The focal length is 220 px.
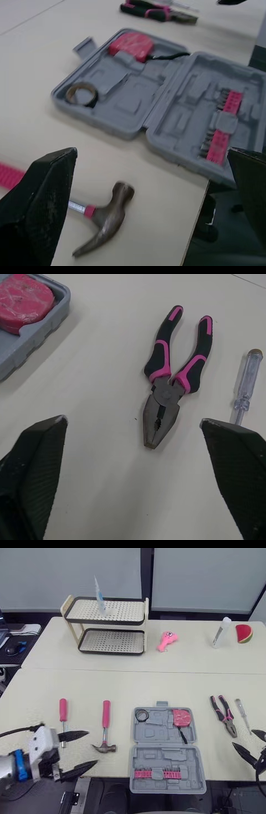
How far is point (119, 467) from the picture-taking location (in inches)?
6.46

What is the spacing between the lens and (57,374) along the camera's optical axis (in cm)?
18.8

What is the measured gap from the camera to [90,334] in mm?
214

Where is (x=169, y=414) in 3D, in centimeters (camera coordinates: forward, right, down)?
(17.7, 2.9, 0.6)

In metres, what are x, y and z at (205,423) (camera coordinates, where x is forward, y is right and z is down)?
(0.100, 0.033, 0.007)

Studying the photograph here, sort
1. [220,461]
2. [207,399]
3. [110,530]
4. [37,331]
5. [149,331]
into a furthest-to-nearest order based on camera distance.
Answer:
1. [149,331]
2. [207,399]
3. [37,331]
4. [110,530]
5. [220,461]

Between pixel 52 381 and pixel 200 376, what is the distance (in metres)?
0.13

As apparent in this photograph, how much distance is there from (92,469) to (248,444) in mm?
116

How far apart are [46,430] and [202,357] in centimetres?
17.3

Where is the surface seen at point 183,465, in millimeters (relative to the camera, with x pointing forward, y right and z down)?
(173, 39, 46)

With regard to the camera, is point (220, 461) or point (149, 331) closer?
point (220, 461)

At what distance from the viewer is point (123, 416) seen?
18.3 cm

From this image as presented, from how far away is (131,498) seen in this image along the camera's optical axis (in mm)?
156

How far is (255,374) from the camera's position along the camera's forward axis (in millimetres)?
217

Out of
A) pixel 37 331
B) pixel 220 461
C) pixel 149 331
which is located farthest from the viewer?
pixel 149 331

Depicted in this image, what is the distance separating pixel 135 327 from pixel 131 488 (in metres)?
0.16

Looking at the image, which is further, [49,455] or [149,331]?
[149,331]

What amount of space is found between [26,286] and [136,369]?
130 millimetres

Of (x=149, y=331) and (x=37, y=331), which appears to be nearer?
(x=37, y=331)

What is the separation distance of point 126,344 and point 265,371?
14.4 centimetres

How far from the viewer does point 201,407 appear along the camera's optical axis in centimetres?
19.8

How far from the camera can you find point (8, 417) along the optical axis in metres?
0.16

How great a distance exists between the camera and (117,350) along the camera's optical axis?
211 mm
